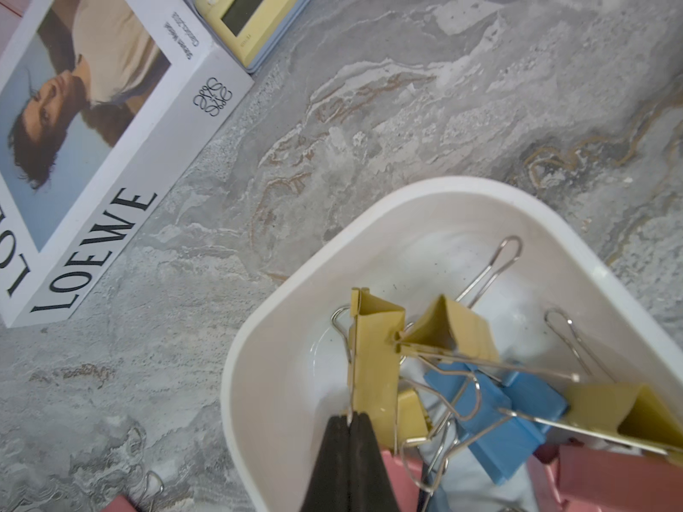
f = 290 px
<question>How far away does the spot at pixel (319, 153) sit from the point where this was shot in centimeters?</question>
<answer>~19.2 cm.</answer>
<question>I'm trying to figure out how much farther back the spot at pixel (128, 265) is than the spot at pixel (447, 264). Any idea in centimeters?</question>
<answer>~8.4 cm.</answer>
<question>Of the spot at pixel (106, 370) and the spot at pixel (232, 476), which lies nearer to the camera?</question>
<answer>The spot at pixel (232, 476).</answer>
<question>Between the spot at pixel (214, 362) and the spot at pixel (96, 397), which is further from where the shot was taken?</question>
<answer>The spot at pixel (96, 397).</answer>
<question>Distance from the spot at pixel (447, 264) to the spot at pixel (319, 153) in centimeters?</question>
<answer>~10.5 cm.</answer>
